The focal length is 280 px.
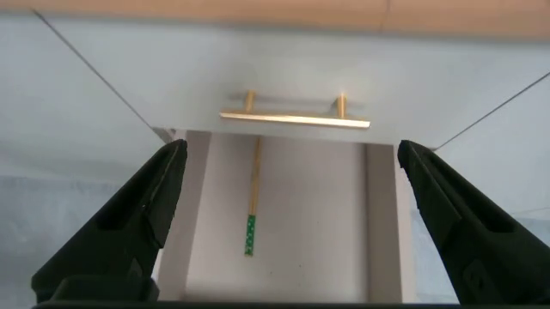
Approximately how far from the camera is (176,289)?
0.47m

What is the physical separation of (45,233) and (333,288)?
865 millimetres

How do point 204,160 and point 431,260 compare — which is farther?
point 431,260

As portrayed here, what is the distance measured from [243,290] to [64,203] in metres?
0.71

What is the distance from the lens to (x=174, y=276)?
46.2 centimetres

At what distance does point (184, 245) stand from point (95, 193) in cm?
55.5

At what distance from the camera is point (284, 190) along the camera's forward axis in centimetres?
50.8

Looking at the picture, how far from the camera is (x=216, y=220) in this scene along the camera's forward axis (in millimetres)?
505

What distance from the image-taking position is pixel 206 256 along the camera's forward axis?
49.3cm

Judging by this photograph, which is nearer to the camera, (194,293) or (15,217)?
(194,293)

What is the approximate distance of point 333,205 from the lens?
0.51m

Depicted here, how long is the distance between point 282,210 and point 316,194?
0.227ft

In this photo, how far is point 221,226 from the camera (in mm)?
502

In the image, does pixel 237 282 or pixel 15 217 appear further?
pixel 15 217

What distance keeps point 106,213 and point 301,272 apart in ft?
1.46

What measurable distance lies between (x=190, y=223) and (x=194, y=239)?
0.03 meters

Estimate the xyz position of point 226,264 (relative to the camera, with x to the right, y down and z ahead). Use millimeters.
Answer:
(-82, 194, 489)

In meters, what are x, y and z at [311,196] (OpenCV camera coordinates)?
(0.069, 0.077, 0.510)

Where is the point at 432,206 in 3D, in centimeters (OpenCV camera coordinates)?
(5.6, 1.9, 9.8)

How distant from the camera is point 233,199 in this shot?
50.9 centimetres

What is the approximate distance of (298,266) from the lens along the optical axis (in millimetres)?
482
